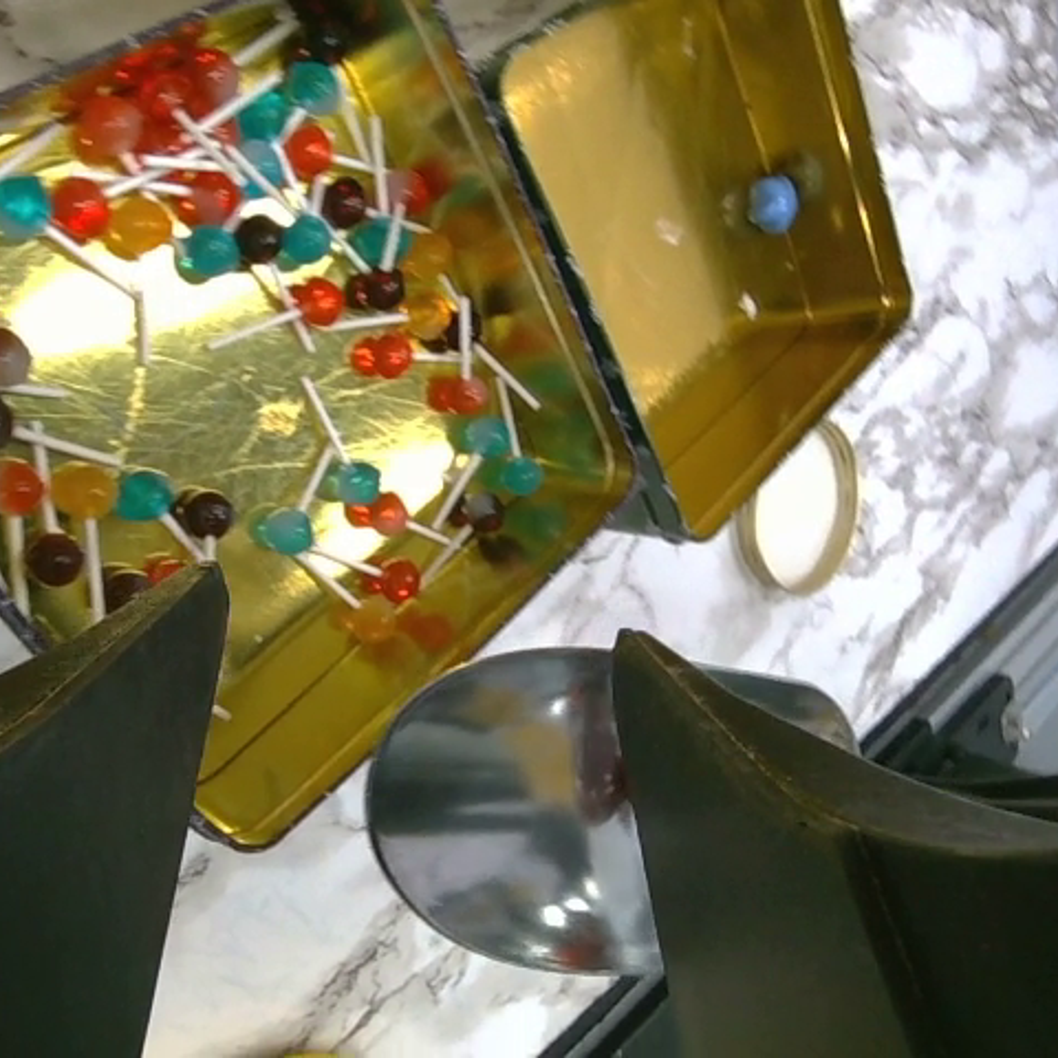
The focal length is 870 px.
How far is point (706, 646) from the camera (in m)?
0.396
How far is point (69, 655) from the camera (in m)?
0.110
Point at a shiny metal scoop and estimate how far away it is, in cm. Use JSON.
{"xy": [503, 836], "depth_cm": 14.4}
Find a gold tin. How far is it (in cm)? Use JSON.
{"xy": [642, 109], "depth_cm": 33.2}
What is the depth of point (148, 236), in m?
0.222
